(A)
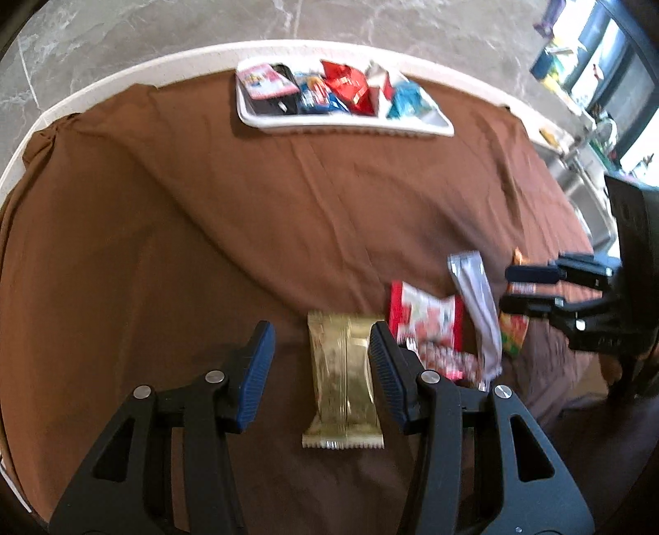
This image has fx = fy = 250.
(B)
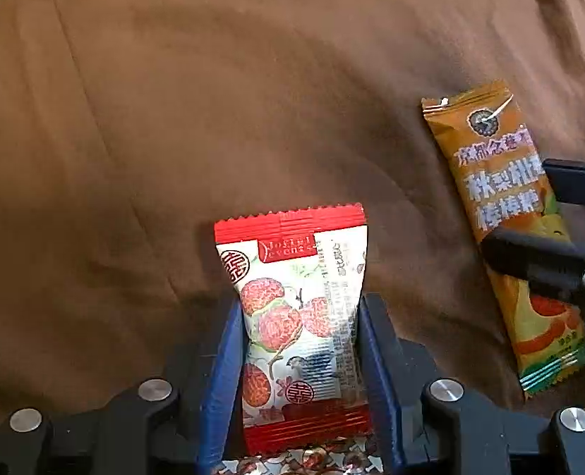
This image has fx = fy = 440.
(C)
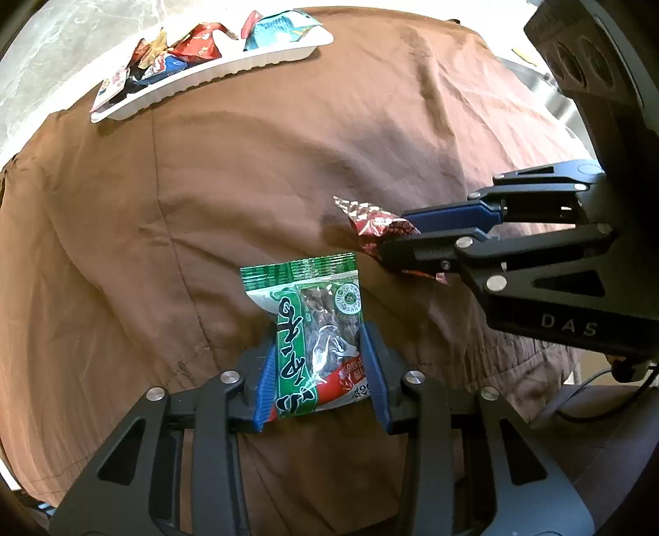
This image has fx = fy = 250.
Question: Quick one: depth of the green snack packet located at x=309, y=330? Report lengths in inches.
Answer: Close to 4 inches.

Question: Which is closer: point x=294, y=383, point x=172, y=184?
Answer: Point x=294, y=383 is the nearer one.

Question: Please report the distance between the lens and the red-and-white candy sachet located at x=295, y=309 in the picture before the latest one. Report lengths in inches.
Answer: Somewhere near 5 inches.

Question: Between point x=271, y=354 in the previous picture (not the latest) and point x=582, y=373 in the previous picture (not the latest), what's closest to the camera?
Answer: Point x=271, y=354 in the previous picture (not the latest), by the look of it.

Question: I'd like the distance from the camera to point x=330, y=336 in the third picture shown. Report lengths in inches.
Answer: 4 inches, roughly.

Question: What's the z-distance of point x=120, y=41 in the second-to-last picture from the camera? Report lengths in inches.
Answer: Approximately 7 inches.

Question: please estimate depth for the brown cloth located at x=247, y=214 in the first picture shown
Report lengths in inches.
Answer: Roughly 8 inches.

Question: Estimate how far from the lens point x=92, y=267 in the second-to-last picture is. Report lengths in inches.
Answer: It's roughly 5 inches from the lens.

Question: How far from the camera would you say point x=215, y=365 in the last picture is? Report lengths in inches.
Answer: About 5 inches from the camera.

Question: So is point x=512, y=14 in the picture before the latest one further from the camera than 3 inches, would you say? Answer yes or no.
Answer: yes

